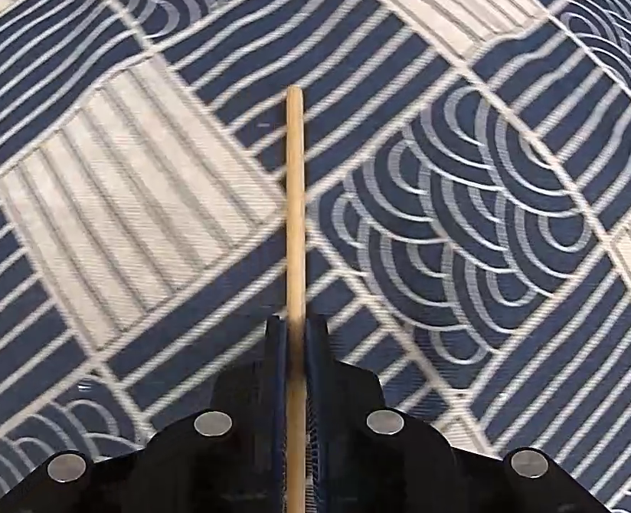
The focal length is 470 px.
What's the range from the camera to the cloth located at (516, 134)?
Approximately 13.3cm.
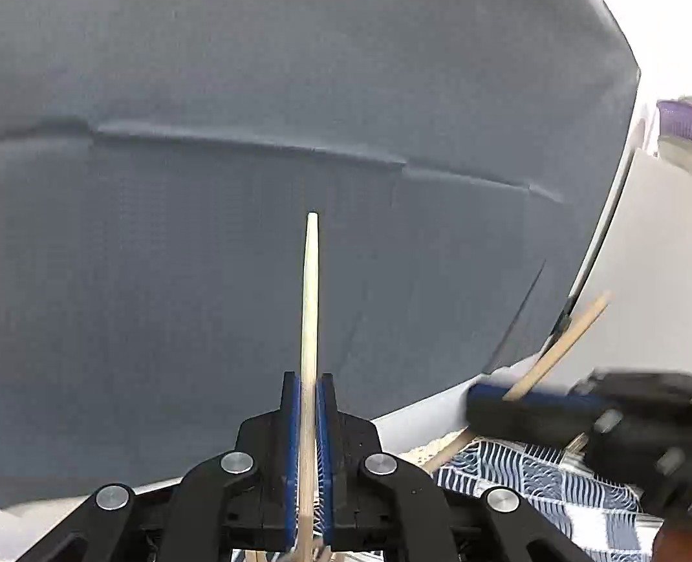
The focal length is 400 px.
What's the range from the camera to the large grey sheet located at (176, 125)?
Approximately 17.6cm.
